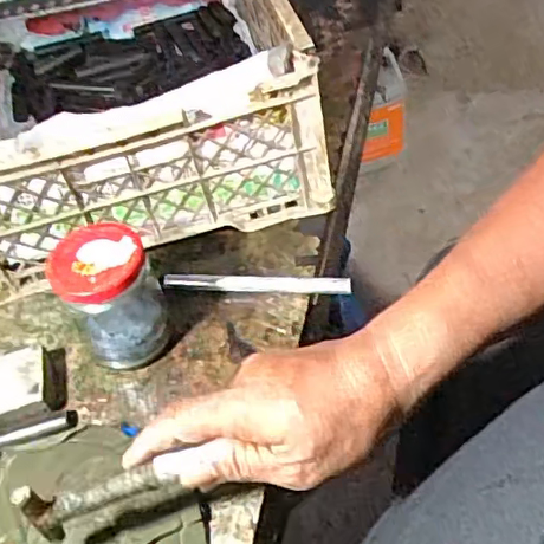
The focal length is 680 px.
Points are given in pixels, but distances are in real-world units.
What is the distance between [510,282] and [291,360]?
12.1 centimetres

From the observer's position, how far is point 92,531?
41.5cm

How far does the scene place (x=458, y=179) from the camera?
1339mm

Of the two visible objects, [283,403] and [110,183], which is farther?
[110,183]

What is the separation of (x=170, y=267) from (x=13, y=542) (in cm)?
23.7

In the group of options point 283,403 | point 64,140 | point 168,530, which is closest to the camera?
point 283,403

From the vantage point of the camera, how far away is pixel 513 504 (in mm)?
255

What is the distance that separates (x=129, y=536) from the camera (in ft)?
1.338

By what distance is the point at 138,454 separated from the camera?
1.223 feet

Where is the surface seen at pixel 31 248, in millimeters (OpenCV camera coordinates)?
(-192, -19, 547)

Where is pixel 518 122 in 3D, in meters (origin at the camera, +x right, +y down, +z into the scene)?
(0.521, -0.316, 1.433)

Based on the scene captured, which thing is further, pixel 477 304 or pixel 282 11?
pixel 282 11

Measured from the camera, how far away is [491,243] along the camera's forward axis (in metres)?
0.363

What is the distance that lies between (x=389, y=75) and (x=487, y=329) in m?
1.065

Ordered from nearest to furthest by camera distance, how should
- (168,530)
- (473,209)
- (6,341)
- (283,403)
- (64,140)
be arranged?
1. (283,403)
2. (168,530)
3. (64,140)
4. (6,341)
5. (473,209)

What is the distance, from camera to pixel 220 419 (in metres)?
0.355

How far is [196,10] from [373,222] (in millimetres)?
602

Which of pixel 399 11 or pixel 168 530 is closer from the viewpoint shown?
pixel 168 530

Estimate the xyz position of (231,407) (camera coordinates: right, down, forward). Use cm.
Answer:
(-2.1, 6.9, 35.2)

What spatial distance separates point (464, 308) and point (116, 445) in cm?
24.6

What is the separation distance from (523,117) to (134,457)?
1.295 metres

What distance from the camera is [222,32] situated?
76.9 cm

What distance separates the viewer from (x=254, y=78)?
500mm
